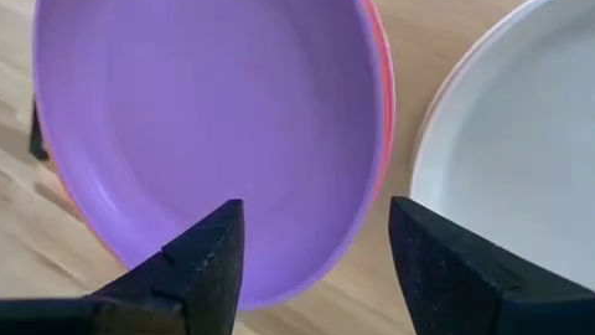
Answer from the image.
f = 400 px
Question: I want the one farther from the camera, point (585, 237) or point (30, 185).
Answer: point (30, 185)

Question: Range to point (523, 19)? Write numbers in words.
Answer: one hundred forty-two millimetres

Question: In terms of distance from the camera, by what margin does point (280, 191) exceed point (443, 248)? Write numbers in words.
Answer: one hundred eight millimetres

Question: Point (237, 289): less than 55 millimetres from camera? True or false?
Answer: false

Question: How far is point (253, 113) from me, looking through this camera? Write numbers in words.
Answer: one hundred eighty-four millimetres

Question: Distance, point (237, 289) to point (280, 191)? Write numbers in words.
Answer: ninety-six millimetres

